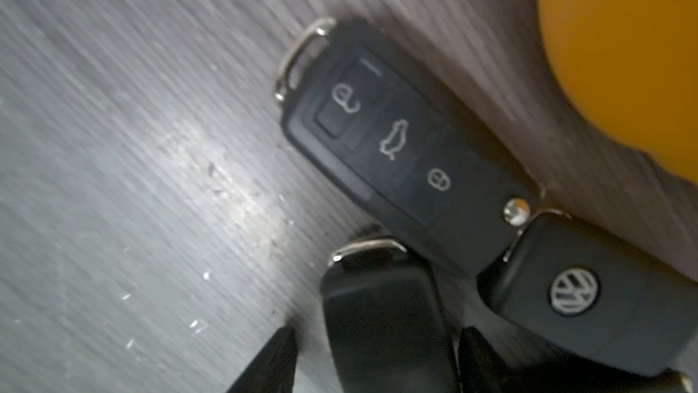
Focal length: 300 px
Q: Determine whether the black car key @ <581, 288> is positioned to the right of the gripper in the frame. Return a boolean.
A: true
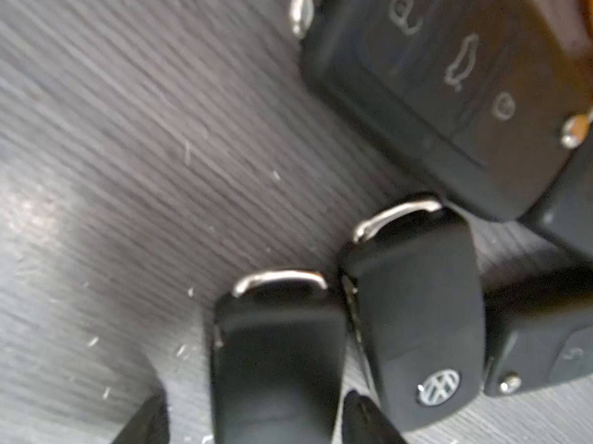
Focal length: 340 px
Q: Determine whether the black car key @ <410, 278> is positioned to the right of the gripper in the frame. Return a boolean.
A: true
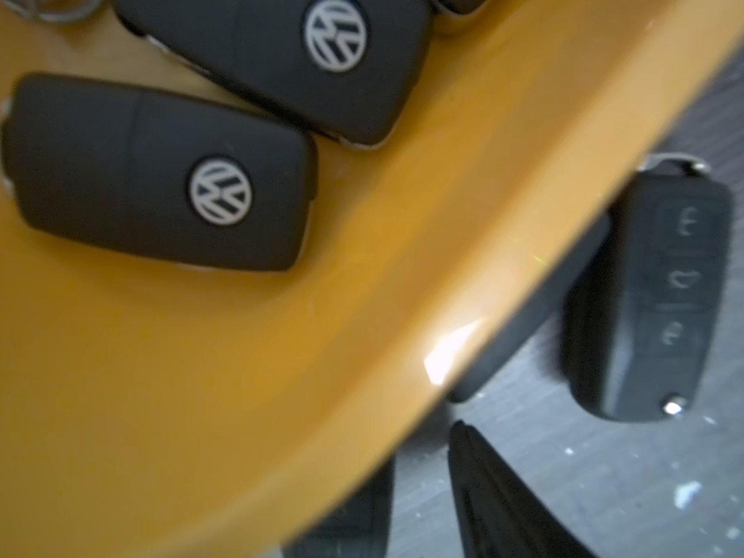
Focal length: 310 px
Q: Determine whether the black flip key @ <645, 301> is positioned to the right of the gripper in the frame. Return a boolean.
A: true
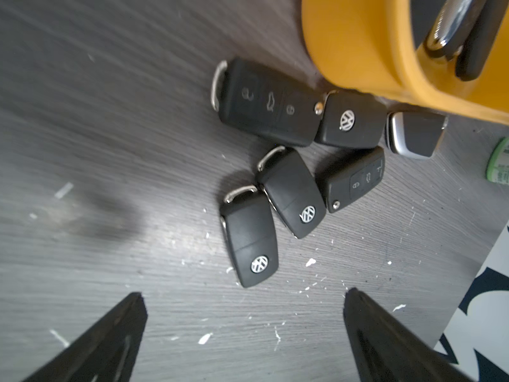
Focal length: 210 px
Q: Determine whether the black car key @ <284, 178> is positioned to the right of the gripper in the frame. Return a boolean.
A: true
